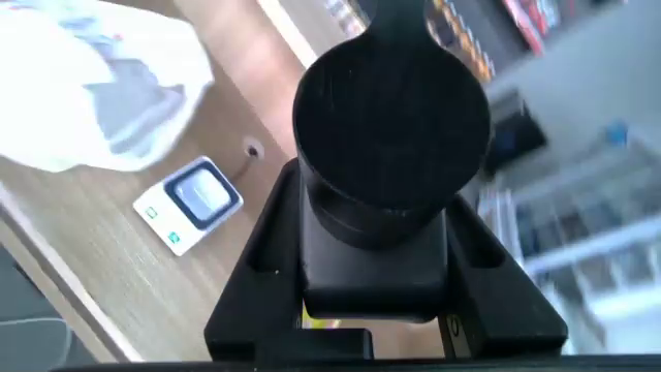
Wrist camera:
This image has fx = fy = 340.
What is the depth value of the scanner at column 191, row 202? 0.456 metres
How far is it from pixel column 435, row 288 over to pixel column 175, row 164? 0.541 metres
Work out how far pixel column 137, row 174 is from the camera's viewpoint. 0.490 metres
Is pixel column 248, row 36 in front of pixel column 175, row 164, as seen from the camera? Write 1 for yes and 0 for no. 0
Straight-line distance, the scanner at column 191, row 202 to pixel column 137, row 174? 0.107 metres
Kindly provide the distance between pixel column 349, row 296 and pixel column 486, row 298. 0.031 metres
